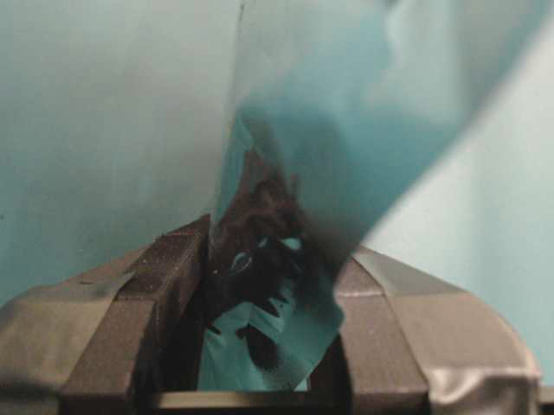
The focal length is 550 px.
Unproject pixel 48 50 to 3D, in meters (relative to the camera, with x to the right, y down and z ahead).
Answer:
(-0.069, -0.049, 0.174)

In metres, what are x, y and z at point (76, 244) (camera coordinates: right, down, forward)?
(-0.050, 0.011, 0.146)

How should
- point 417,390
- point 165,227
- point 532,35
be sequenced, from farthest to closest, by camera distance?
point 532,35 → point 165,227 → point 417,390

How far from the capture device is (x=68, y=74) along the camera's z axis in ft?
0.560

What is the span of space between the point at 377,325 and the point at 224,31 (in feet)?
0.455

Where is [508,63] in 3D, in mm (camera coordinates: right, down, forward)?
(92, -54, 209)

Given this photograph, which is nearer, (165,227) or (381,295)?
(381,295)

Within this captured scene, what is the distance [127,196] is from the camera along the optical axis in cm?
15.5

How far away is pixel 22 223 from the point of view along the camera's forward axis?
0.146m

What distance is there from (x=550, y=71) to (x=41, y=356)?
0.694ft

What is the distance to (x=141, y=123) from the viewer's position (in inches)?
6.57

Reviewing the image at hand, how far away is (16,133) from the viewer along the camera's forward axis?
6.22 inches

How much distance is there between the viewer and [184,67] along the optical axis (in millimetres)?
180

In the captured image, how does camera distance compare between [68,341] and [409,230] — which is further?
[409,230]

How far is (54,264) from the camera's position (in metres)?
0.142

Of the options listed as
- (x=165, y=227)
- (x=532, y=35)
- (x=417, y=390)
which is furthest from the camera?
(x=532, y=35)

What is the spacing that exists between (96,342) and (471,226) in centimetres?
13.1

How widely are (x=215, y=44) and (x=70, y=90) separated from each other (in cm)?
5.0

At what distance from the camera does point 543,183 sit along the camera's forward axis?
0.609 ft

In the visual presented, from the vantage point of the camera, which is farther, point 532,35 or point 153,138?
point 532,35

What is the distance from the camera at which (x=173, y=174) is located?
161 millimetres

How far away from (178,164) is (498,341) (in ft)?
0.360
